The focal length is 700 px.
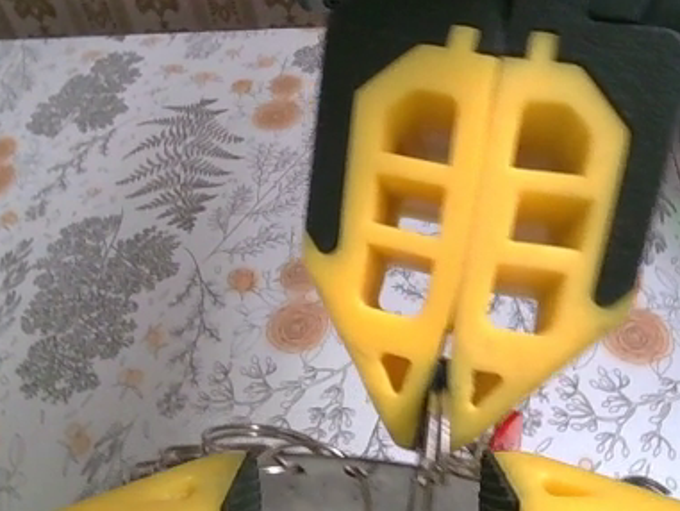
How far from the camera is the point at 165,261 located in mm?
487

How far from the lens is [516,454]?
0.09m

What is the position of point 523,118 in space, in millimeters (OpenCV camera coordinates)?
(27, -20, 100)

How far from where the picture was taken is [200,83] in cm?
62.5

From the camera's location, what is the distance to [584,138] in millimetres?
98

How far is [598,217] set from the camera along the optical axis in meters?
0.10

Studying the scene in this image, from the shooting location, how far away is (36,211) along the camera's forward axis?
1.762ft

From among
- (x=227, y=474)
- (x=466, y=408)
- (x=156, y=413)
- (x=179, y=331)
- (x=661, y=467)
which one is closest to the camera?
(x=227, y=474)

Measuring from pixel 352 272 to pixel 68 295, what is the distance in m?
0.41

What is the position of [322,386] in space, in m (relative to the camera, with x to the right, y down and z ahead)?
(-0.010, 0.076, 0.408)

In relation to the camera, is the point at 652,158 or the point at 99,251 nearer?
the point at 652,158

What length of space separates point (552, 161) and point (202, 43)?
61.4 cm

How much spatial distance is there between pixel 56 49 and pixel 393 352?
693 millimetres

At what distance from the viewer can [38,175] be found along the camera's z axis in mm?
565

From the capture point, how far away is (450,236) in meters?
0.10

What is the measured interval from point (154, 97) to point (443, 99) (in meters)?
0.56

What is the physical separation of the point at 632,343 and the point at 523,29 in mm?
349

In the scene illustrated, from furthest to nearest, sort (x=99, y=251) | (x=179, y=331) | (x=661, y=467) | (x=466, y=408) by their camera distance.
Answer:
(x=99, y=251) → (x=179, y=331) → (x=661, y=467) → (x=466, y=408)

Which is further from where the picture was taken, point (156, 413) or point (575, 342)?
point (156, 413)

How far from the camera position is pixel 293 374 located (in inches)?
16.37

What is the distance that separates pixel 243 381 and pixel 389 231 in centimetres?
32.8

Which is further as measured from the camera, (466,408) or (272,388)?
(272,388)

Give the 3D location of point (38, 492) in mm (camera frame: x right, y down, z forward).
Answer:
(-165, 129, 387)
